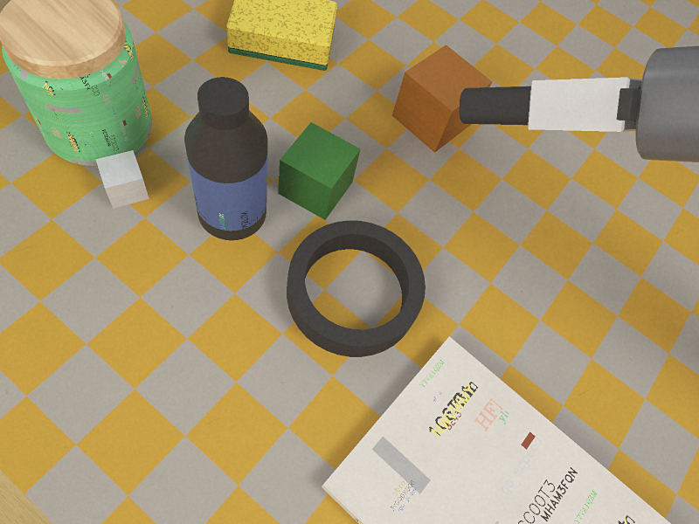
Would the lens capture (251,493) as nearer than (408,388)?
Yes

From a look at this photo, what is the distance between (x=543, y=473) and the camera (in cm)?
38.2

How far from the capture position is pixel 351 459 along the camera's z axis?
14.52 inches

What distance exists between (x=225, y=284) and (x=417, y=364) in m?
0.152

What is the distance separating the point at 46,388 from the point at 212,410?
0.108 m

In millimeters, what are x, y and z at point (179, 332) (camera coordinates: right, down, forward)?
(-119, 49, 405)

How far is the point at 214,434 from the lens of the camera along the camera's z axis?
1.237 ft

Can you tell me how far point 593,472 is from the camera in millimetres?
387

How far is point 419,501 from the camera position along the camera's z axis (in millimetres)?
363

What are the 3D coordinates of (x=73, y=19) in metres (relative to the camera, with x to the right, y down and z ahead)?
(-0.182, -0.160, 0.381)

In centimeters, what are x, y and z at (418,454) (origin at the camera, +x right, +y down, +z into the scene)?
(4.5, 12.6, 37.6)

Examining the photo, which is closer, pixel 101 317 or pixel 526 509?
pixel 526 509

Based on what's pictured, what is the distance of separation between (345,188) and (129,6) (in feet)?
0.918

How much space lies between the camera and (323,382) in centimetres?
40.3

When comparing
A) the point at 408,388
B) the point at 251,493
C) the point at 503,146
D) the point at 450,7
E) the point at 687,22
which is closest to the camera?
the point at 251,493

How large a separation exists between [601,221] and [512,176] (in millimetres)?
85

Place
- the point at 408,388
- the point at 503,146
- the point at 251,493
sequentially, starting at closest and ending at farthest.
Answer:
the point at 251,493, the point at 408,388, the point at 503,146

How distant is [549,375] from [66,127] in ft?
1.289

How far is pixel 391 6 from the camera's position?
59.0 cm

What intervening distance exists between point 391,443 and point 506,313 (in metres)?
0.141

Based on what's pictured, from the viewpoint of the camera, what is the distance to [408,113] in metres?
0.504

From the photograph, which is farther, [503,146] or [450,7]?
[450,7]

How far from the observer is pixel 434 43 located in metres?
0.575
